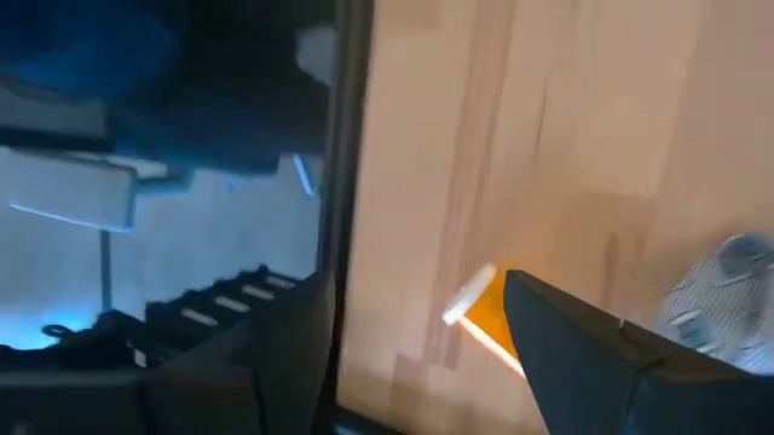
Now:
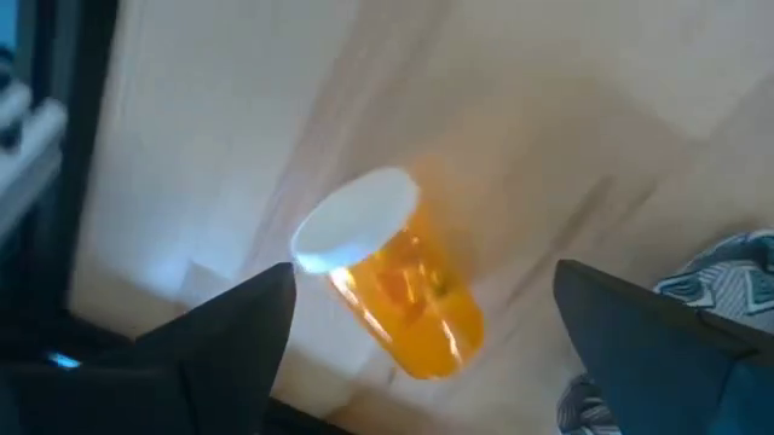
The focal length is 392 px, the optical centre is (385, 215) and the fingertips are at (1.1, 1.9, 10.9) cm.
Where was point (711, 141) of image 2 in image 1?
[660, 197]
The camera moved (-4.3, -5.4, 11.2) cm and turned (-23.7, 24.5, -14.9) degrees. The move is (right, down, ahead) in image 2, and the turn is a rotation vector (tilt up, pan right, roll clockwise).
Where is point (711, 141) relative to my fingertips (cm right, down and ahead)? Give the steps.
In image 1: (660, 197)
Lens distortion: small
Corrected for the turn = (660, 197) rotated by (23.7, -24.5, 14.9) degrees = (484, 87)
Disparity in x = 484 - 711 = -227 px
Pixels from centre = 484 - 385 = 99 px
Depth = (focal length * move right - pixels from centre * move ahead) / disparity = (392 * (-4.3) - 99 * 11.2) / (-227) = (-1685.6 - 1108.8) / (-227) = -2794.4 / (-227) = 12.3 cm
Right of the camera ~ 10.4 cm
Down from the camera ~ -2.3 cm
From the fingertips = (right, down, depth) - fingertips = (10.4, -2.3, 12.3) - (1.1, 1.9, 10.9) = (9.3, -4.2, 1.4) cm
Between the fingers? no
